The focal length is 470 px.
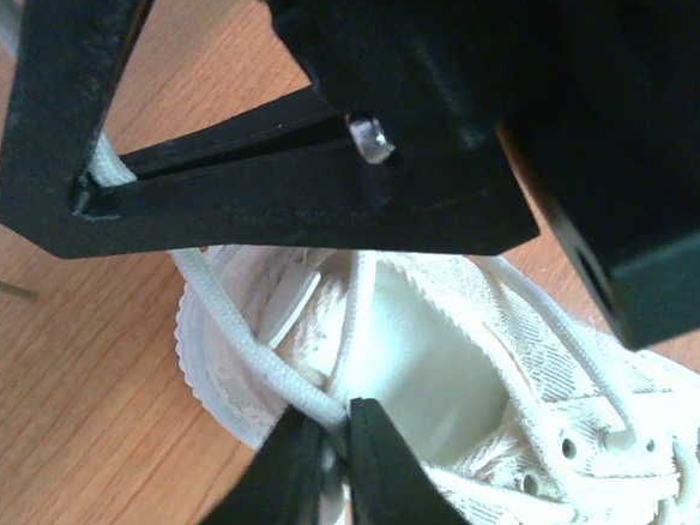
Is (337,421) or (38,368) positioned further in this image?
(38,368)

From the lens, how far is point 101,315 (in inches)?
5.91

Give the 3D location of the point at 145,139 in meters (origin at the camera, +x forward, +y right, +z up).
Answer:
(0.160, -0.071, 0.043)

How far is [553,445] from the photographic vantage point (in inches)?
4.53

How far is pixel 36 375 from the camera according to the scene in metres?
0.143

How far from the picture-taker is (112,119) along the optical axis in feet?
0.516

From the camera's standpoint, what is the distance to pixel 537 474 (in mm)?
117

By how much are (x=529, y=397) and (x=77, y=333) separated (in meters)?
0.136

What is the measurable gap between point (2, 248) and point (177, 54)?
0.089 meters

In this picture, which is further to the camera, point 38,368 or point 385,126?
point 38,368

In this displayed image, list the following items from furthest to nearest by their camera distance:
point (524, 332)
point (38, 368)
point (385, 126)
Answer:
point (38, 368) > point (524, 332) > point (385, 126)

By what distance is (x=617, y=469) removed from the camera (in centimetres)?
12.5

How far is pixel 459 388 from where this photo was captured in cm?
11.9

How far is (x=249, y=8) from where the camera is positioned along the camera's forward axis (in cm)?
17.5

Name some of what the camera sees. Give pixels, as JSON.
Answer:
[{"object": "white lace", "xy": [236, 331]}]

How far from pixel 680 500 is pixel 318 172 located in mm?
145

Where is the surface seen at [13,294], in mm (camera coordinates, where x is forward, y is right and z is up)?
(144, -107, -10)

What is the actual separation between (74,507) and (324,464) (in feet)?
0.358
